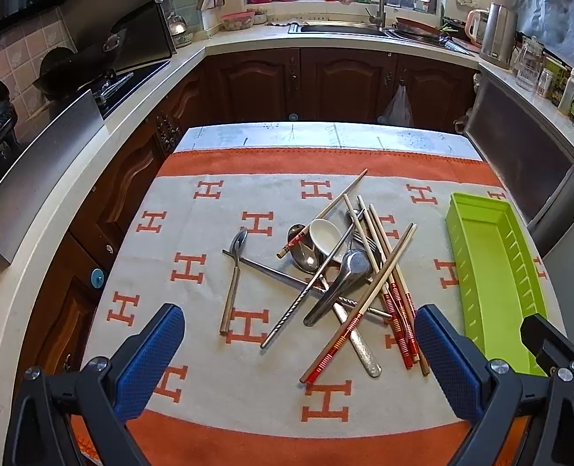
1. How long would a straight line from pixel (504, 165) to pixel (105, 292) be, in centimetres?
about 114.6 centimetres
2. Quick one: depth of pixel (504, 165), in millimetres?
about 719 millimetres
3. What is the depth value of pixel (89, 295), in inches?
about 15.5 inches
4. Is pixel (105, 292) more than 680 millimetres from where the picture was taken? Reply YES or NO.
NO
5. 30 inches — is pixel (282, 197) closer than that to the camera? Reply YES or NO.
YES
